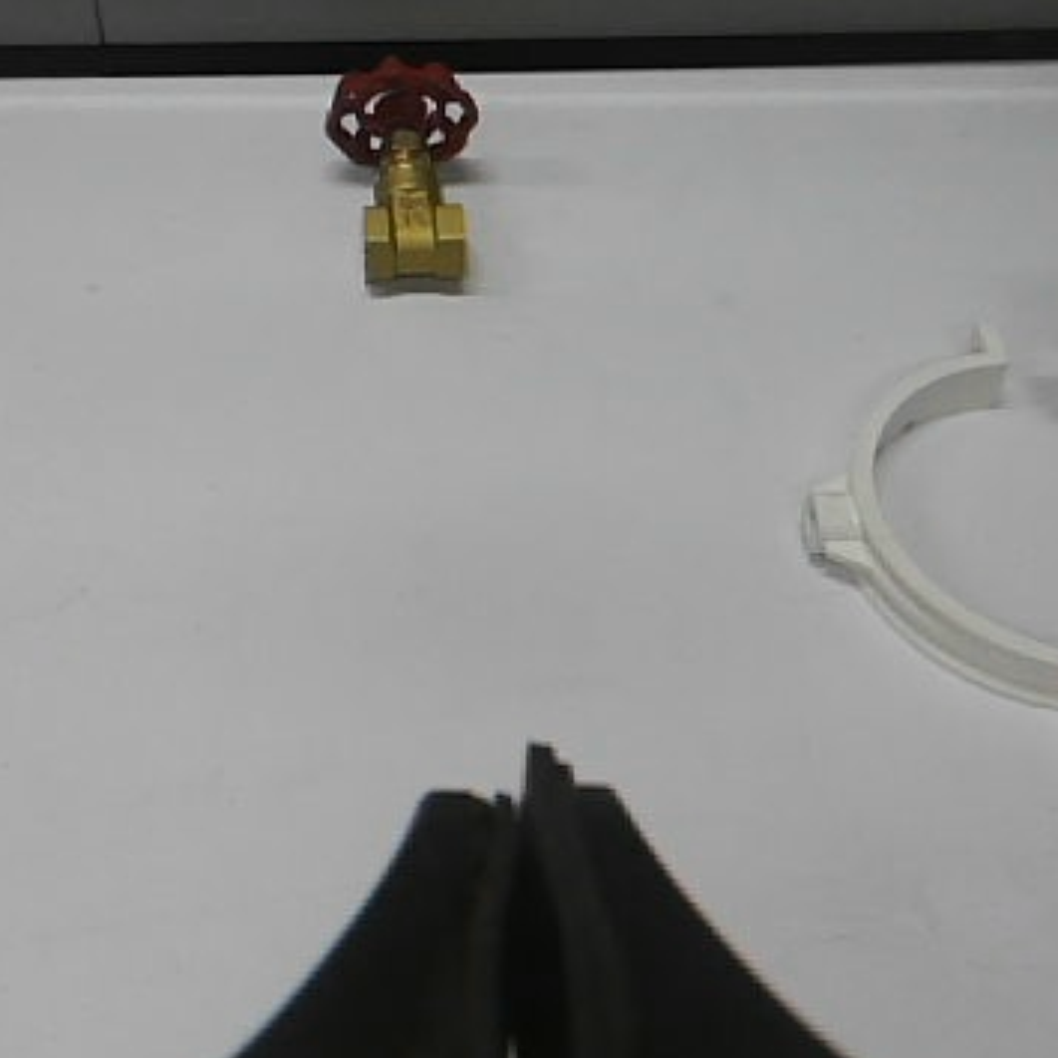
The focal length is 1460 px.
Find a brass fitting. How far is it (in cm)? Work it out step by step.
Pixel: (413, 228)
Opposite edges: (375, 206), (455, 206)
Size in the image = 455 − 375 = 80 px
True size ≈ 2.7 cm
Distance from the camera = focal length × true size ÷ size in the image = 1460 × 2.7 ÷ 80 = 49.3 cm
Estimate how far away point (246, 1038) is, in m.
0.34
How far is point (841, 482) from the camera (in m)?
0.43
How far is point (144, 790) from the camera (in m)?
0.37
